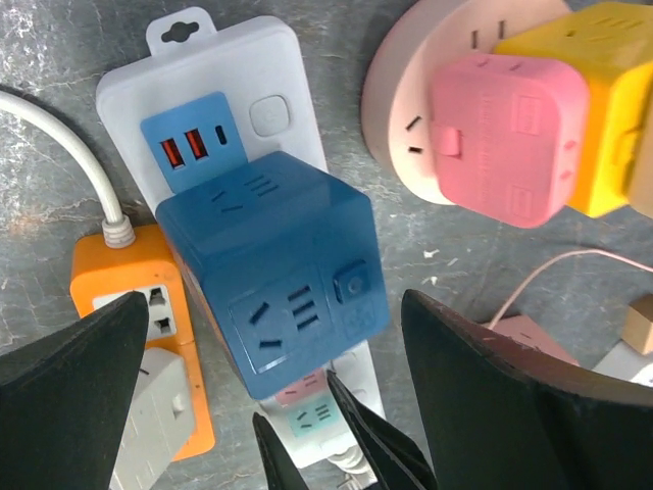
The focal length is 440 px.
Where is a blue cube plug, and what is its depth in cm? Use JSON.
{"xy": [269, 230], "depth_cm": 13.2}
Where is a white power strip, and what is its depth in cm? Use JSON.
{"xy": [240, 61], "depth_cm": 16.1}
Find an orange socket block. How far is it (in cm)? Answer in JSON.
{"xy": [137, 267], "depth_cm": 19.6}
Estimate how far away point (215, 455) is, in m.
0.348
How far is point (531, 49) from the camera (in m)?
0.170
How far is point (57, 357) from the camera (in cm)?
9.0
